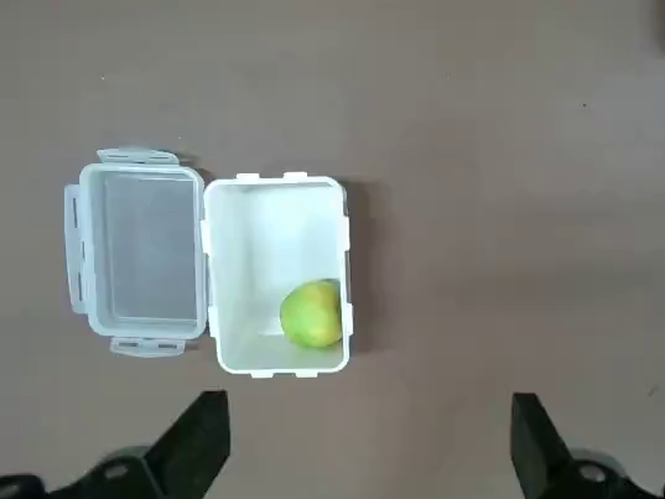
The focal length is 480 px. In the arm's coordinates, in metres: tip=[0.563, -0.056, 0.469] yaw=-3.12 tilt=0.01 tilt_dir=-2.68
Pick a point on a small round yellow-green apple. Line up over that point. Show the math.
Small round yellow-green apple: at (312, 313)
Going straight down, the gripper lands at: (394, 239)
Offset right in the picture ≈ -0.096 m
Offset up in the picture ≈ -0.080 m
Picture right, in the arm's axes = (cos(yaw), sin(yaw)) = (cos(-3.12), sin(-3.12)) = (-1.000, -0.022)
Picture up, in the arm's axes = (-sin(yaw), cos(yaw)) = (0.022, -1.000)
Move = offset right × picture right + offset up × picture up = -0.096 × (-1.000, -0.022) + (-0.080) × (0.022, -1.000) = (0.094, 0.082) m
New position = tip + move = (0.563, -0.056) + (0.094, 0.082) = (0.657, 0.026) m
Distance to move = √(0.094² + 0.082²) = 0.125 m
Lined up to begin with (within 0.02 m)? 0.125 ≥ 0.02, so no
